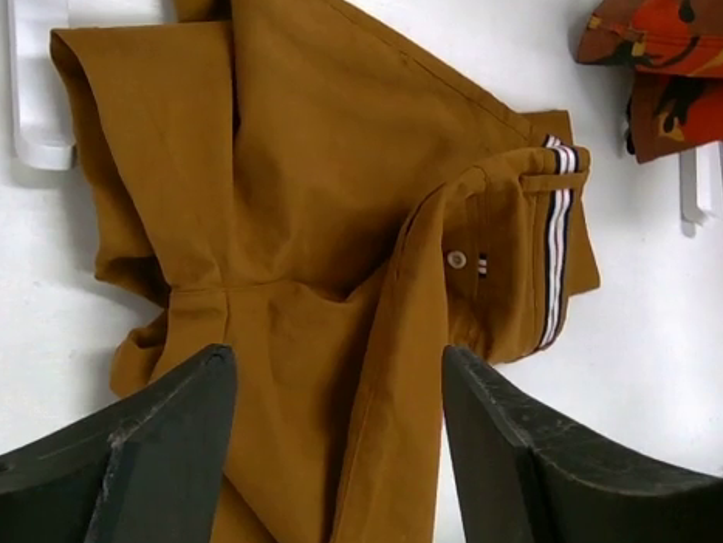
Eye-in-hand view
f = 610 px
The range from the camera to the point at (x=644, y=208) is 0.67 m.
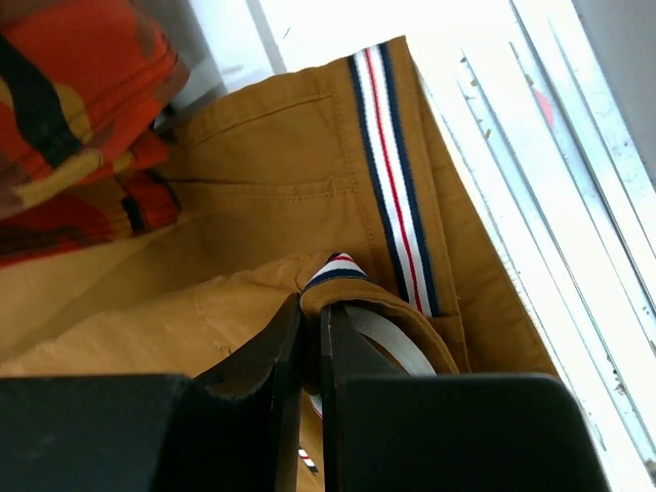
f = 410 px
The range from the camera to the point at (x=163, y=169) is 0.23 m.
